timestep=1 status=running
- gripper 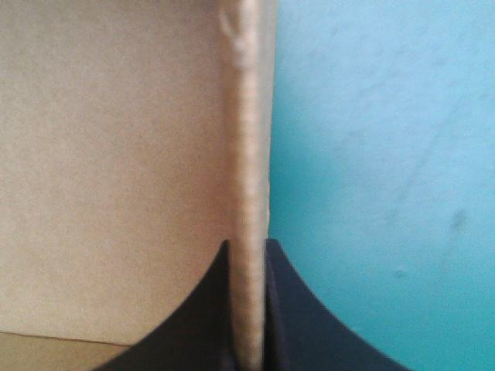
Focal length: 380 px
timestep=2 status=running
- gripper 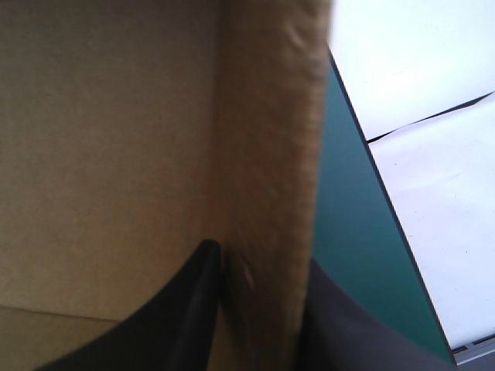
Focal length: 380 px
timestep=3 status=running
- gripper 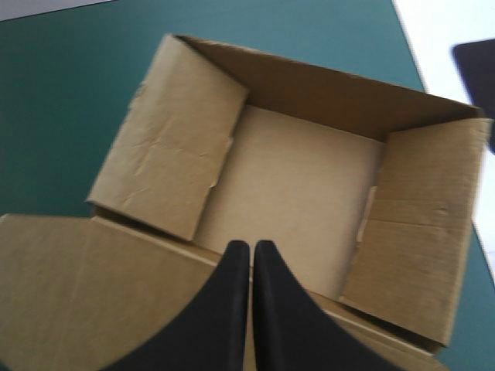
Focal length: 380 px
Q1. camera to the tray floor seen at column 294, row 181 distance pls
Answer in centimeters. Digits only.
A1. 41.9

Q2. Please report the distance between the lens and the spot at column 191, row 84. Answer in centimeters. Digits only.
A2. 37.7

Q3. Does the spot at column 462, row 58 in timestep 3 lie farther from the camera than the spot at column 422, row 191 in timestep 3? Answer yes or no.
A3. Yes.

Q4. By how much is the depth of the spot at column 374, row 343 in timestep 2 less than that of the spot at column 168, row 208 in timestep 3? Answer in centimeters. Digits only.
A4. 29.3

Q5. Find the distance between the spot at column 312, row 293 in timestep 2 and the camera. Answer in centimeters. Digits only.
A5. 8.8

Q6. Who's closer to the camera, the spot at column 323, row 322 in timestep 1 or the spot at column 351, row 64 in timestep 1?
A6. spot at column 323, row 322 in timestep 1

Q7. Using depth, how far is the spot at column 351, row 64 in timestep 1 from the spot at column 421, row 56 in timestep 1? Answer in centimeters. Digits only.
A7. 3.1

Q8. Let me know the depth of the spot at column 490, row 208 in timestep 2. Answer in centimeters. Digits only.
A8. 31.5

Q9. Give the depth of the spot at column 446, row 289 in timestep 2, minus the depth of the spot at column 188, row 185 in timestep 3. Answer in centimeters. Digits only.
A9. -5.6

